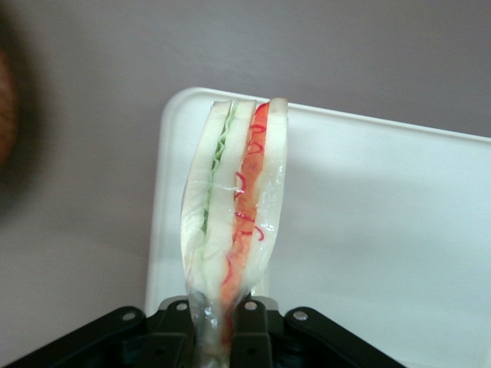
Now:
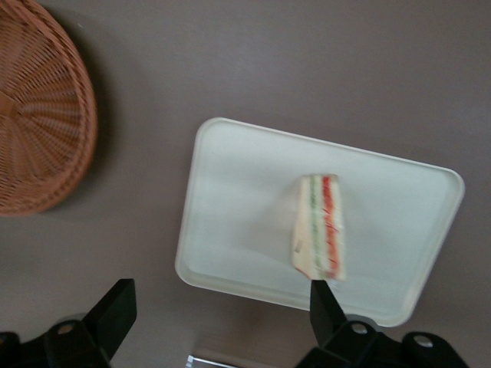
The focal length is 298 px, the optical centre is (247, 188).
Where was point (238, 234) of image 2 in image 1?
hidden
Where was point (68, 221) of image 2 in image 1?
out of view
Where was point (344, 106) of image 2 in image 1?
[396, 62]
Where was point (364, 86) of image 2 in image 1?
[429, 26]
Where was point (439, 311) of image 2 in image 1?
out of view
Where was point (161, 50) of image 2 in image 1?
out of view
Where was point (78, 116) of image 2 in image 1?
out of view
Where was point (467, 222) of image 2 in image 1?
out of view
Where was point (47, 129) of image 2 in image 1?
out of view
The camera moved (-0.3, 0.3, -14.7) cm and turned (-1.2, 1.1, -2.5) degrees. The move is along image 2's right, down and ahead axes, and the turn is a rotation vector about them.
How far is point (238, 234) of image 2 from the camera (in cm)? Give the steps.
Match in image 1: hidden, so can't triangulate
Estimated depth ≈ 45.6 cm
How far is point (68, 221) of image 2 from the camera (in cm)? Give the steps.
Match in image 1: out of view, so can't triangulate
Estimated depth ≈ 46.6 cm
